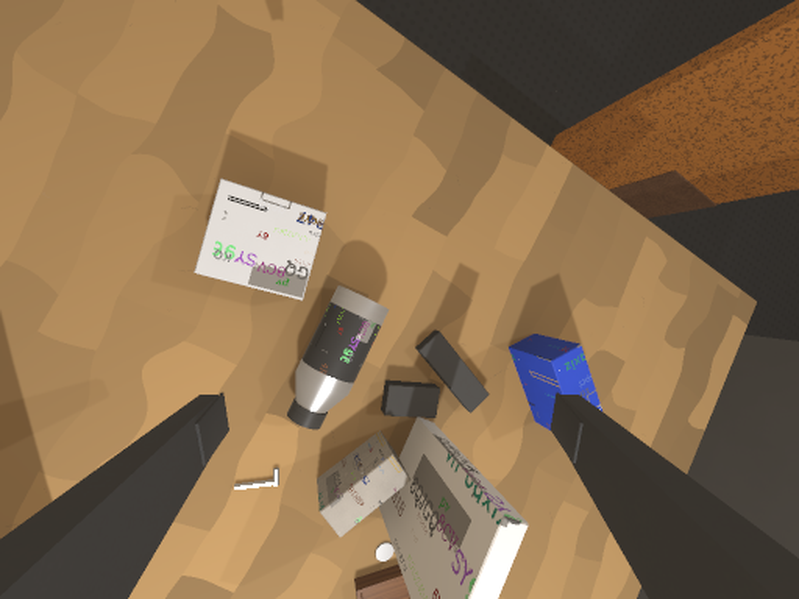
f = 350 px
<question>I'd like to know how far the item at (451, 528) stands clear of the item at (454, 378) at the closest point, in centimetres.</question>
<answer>3.3</answer>
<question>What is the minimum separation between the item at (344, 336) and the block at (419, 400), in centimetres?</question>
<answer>3.3</answer>
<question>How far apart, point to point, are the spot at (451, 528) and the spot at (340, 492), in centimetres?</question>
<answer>9.5</answer>
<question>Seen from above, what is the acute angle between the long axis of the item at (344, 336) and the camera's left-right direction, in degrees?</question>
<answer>63</answer>
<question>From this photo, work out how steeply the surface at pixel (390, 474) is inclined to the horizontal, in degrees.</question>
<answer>0</answer>
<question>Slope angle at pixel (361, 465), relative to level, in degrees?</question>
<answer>90</answer>
